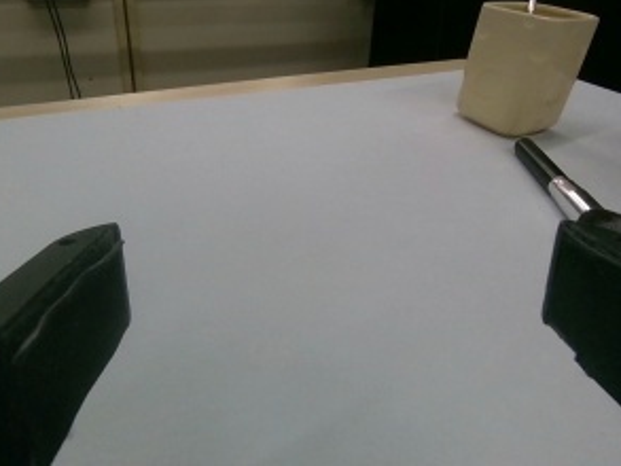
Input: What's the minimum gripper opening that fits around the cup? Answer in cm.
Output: 9.8 centimetres.
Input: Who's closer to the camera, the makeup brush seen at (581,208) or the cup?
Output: The makeup brush.
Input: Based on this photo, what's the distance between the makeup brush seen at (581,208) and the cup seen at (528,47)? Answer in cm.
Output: 16.4 centimetres.
